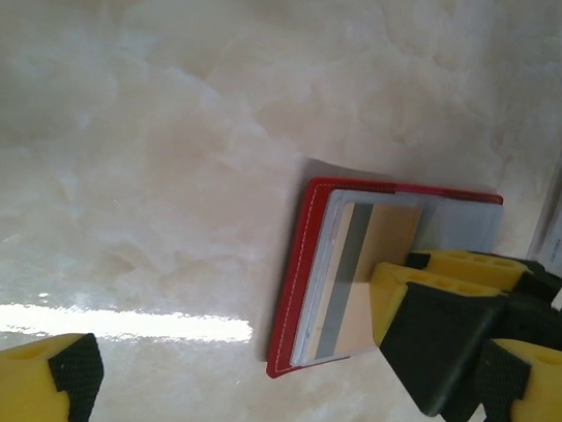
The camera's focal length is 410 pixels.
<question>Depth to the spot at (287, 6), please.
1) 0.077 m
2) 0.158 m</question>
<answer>2) 0.158 m</answer>
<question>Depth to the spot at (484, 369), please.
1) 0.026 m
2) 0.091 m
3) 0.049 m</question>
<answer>2) 0.091 m</answer>
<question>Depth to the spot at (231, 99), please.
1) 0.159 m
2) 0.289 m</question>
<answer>1) 0.159 m</answer>
